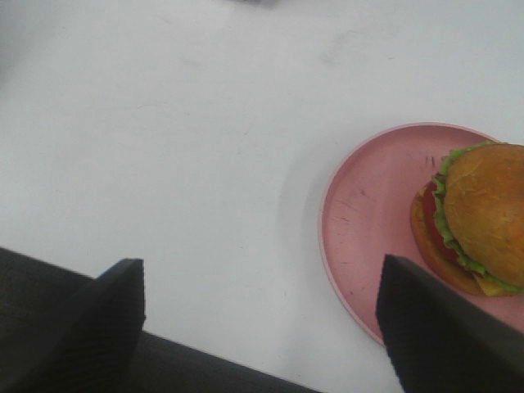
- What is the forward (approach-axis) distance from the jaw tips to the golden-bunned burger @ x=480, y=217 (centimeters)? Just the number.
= 14.1
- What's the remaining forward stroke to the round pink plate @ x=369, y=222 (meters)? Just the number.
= 0.210
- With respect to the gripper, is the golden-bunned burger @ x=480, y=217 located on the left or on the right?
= right
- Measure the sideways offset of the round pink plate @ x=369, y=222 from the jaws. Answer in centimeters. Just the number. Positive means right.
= +9.6
